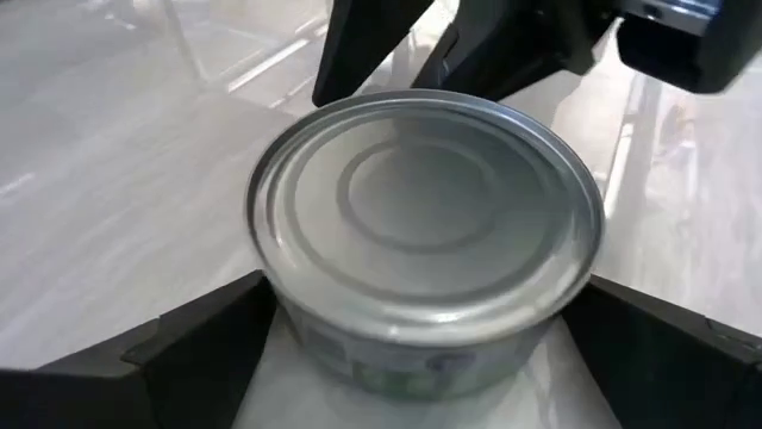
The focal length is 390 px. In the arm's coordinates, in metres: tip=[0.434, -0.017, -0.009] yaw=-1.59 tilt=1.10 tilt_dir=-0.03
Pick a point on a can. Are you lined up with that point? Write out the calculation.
Can: at (424, 206)
Spot straight below the gripper: (420, 285)
Error right in the image ≈ -0.002 m
Error up in the image ≈ -0.001 m
Image right, in the arm's axes = (cos(yaw), sin(yaw)) = (cos(-1.59), sin(-1.59)) = (-0.019, -1.000)
Image up, in the arm's axes = (-sin(yaw), cos(yaw)) = (1.000, -0.019)
Move = error right * image right + error up * image up = -0.002 * (-0.019, -1.000) + (-0.001) * (1.000, -0.019) = (-0.001, 0.002) m
Goal = tip + move = (0.434, -0.017) + (-0.001, 0.002) = (0.433, -0.015) m
Length of the move = sqrt((-0.001)^2 + 0.002^2) = 0.002 m
Lined up (within 0.02 m)? 0.002 < 0.02, so yes
